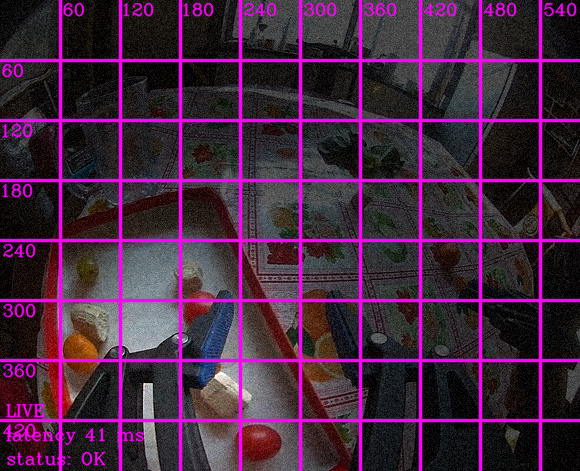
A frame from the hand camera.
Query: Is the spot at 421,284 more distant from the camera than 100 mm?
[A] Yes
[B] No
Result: [A] Yes
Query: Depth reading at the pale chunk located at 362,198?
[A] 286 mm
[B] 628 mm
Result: [A] 286 mm
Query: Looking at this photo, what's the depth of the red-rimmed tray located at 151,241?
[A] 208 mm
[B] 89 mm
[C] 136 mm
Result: [A] 208 mm
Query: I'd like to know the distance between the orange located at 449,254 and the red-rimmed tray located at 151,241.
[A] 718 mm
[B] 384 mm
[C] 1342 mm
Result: [B] 384 mm
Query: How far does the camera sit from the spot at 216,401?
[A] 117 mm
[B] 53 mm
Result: [A] 117 mm
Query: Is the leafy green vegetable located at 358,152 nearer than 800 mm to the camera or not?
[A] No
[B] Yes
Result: [B] Yes
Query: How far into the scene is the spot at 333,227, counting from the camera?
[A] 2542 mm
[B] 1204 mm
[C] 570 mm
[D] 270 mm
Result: [D] 270 mm
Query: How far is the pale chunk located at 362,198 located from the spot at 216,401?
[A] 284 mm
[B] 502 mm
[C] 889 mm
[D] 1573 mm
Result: [A] 284 mm
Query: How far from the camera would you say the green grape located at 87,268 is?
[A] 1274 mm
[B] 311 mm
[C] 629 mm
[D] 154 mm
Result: [D] 154 mm
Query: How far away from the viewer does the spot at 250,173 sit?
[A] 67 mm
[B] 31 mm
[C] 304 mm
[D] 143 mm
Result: [C] 304 mm
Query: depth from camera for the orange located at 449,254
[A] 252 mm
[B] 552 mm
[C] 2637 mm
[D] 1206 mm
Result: [A] 252 mm
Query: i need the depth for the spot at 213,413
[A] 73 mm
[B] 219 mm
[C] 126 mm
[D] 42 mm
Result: [C] 126 mm
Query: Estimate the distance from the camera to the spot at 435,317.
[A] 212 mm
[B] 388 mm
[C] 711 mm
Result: [A] 212 mm
